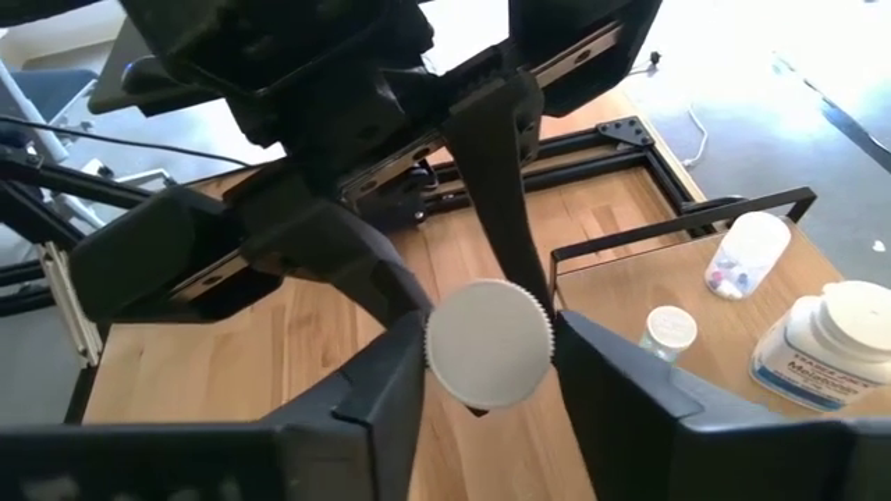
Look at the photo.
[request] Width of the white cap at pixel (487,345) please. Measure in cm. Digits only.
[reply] 2.8
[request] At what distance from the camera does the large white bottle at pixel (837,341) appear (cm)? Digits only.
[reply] 22.1
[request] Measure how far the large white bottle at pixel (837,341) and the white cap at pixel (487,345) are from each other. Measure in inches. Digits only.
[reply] 8.7
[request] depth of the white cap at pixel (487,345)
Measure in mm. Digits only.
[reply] 99
